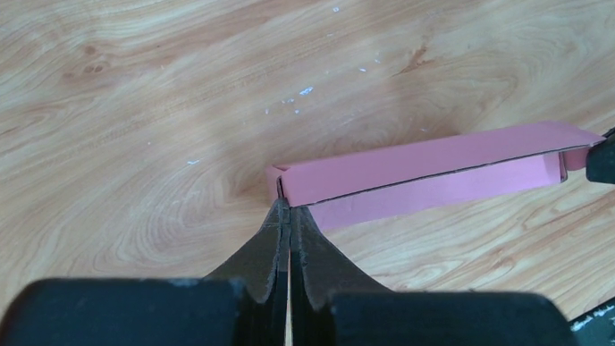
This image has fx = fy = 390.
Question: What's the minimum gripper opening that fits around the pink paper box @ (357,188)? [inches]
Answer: 1.1

